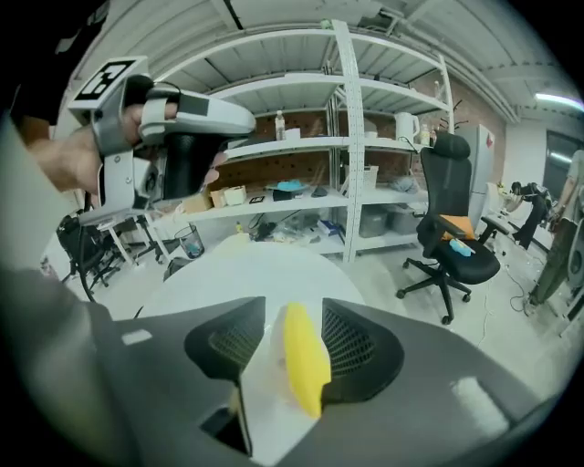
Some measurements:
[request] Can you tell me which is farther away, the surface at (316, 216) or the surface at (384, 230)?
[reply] The surface at (316, 216).
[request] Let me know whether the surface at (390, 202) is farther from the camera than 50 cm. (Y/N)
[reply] Y.
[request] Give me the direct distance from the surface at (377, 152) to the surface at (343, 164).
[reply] 42.9 cm.
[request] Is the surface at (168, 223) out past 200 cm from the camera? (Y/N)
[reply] N.
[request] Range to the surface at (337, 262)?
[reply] 119.8 cm.
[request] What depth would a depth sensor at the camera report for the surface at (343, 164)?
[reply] 135.5 cm.
